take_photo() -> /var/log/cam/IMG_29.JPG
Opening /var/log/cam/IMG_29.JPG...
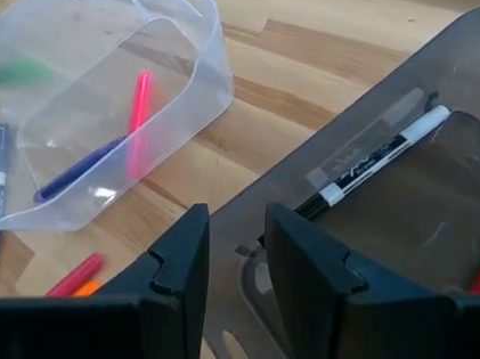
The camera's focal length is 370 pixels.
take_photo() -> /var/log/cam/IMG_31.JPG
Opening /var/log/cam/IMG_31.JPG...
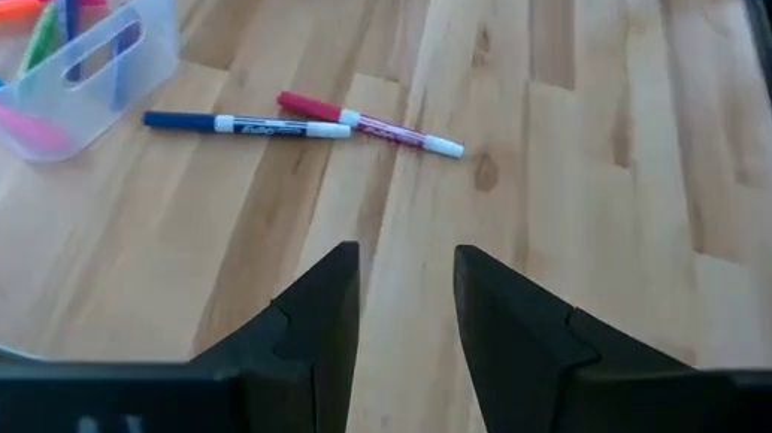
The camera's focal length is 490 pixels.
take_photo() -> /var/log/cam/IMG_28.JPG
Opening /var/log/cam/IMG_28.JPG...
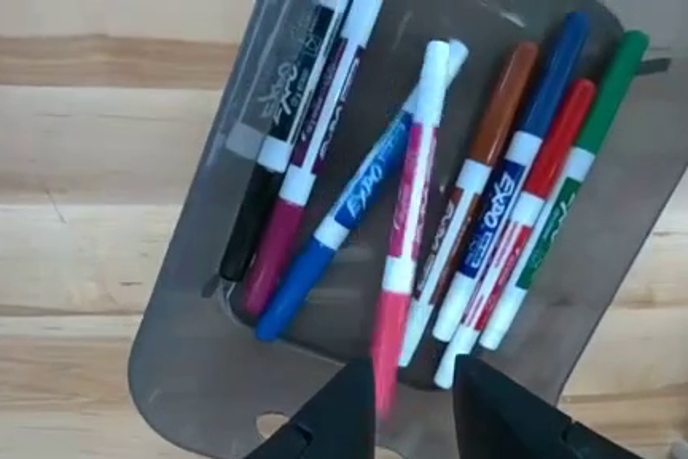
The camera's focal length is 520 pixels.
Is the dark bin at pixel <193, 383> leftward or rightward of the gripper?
Left
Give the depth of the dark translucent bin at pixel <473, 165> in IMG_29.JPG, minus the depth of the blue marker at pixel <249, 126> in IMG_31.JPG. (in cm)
-11.2 cm
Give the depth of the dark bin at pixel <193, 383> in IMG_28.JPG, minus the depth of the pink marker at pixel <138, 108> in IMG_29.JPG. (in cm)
-6.0 cm
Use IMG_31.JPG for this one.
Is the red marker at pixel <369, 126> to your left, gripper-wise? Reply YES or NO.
YES
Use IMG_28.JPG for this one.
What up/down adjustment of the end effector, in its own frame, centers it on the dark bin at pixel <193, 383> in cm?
6.5 cm down
